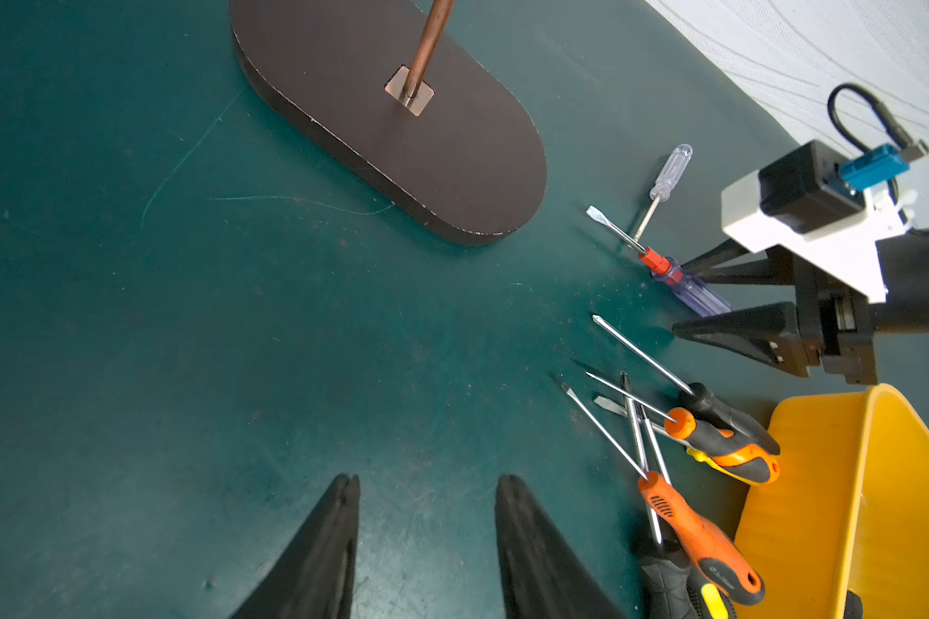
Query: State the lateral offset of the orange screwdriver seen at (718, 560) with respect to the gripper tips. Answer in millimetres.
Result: 166 right
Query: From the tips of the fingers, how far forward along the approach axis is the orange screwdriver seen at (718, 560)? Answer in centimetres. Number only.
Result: 5.2
